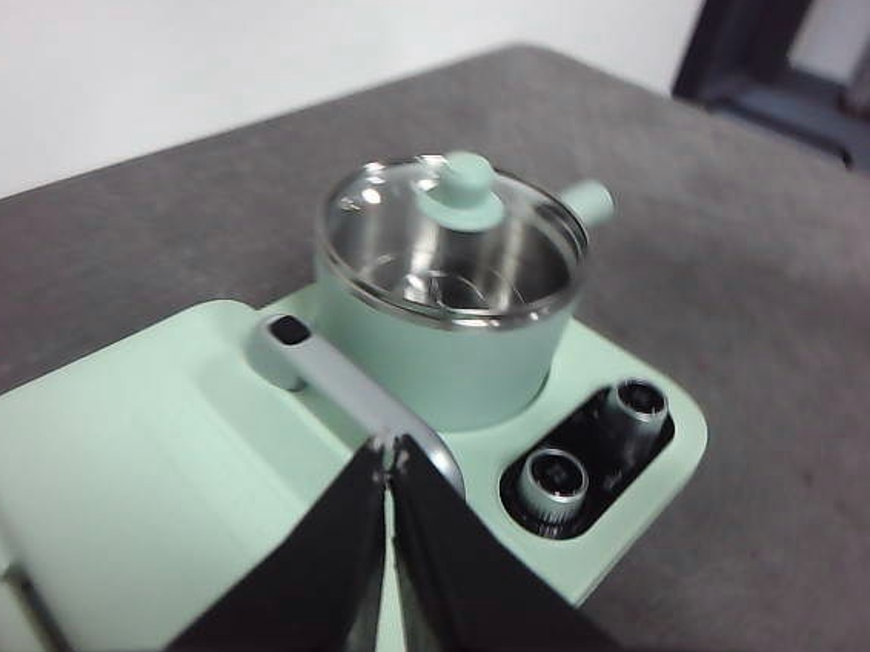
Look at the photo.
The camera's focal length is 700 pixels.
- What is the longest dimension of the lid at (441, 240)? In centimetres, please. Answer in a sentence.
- The true length of the lid at (441, 240), not its pixel size, is 15.9cm.
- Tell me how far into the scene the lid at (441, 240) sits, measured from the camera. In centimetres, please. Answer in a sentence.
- In this image, the depth of the lid at (441, 240) is roughly 46.9cm.
